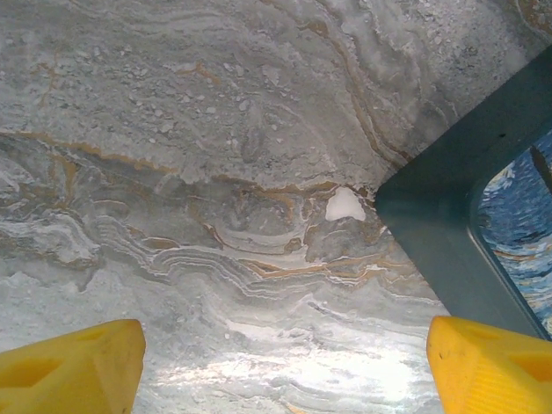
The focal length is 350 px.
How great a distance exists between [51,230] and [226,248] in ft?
0.266

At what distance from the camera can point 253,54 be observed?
16.9 centimetres

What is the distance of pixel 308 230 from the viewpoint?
0.582 feet

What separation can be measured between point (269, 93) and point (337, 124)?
0.125 ft

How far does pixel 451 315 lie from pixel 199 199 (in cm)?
14.4

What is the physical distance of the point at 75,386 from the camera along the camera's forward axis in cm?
6.5

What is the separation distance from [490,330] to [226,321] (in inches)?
4.88

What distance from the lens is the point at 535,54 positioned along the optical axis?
192mm

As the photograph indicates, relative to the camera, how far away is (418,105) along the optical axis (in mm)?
183

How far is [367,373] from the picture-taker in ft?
0.612

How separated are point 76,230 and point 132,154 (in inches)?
1.73

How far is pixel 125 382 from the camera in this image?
84 mm

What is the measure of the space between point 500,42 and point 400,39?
0.060m

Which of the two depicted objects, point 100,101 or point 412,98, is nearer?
point 100,101

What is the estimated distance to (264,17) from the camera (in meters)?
0.168

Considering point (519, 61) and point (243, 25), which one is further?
point (519, 61)

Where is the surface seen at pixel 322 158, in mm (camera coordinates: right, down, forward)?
(24, -25, 176)

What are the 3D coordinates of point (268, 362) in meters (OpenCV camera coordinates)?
(-0.004, 0.081, 0.178)

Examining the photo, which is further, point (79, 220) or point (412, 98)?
point (412, 98)

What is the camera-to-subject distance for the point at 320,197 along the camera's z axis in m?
0.177

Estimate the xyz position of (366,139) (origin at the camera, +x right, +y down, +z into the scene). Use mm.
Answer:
(47, -35, 179)
